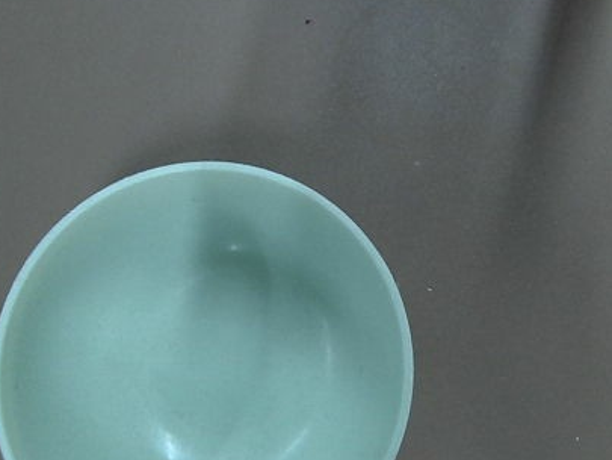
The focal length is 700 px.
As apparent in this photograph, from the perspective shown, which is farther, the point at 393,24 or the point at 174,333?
the point at 393,24

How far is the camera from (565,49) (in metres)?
0.295

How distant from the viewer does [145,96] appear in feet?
0.974

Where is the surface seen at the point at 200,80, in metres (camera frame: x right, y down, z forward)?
(-0.044, -0.063, 0.297)

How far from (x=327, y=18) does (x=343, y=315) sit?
12.8 cm

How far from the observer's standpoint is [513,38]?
296 millimetres

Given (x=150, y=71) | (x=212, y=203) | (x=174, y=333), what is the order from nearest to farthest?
1. (x=212, y=203)
2. (x=174, y=333)
3. (x=150, y=71)

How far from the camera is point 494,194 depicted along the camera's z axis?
11.29 inches

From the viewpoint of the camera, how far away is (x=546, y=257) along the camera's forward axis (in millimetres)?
282

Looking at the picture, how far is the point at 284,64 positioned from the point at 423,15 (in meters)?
0.064

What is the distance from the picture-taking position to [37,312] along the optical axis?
0.242 meters

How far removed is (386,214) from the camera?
11.30 inches

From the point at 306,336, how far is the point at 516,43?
15.3 centimetres

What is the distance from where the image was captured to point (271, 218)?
0.256 meters

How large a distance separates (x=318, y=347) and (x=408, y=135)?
95 mm

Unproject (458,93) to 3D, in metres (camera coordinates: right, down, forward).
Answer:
(0.065, -0.058, 0.293)

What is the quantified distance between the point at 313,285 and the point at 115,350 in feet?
0.261

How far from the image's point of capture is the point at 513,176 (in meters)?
0.288

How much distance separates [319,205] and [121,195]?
0.220 feet

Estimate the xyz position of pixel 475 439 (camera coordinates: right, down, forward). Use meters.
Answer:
(0.067, 0.083, 0.273)

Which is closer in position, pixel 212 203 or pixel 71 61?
pixel 212 203

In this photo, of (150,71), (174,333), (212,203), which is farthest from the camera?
(150,71)
